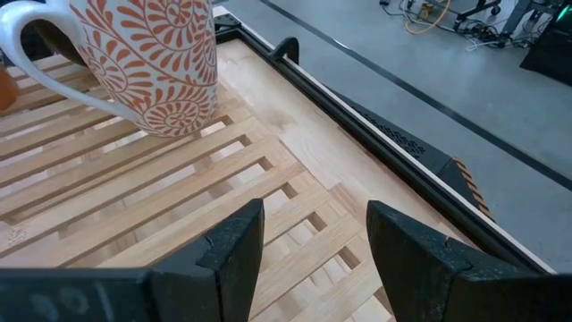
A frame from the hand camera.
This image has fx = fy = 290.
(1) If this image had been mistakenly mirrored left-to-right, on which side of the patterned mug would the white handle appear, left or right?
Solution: Right.
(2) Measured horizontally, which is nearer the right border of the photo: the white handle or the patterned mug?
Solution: The patterned mug.
